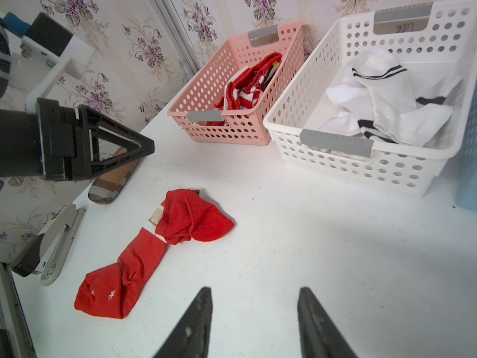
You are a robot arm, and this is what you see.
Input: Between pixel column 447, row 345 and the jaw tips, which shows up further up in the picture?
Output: the jaw tips
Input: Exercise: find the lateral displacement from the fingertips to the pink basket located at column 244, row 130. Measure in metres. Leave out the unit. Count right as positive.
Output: -0.015
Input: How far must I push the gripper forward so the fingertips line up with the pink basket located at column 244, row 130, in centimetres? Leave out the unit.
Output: 30.6
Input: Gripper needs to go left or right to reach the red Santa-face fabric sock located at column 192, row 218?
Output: left
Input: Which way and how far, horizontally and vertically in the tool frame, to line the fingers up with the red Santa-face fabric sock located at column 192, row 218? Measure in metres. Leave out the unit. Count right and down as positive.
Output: (-0.089, 0.097)
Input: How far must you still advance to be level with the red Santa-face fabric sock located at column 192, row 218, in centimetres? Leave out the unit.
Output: 19.0
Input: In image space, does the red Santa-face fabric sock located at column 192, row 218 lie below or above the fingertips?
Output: above
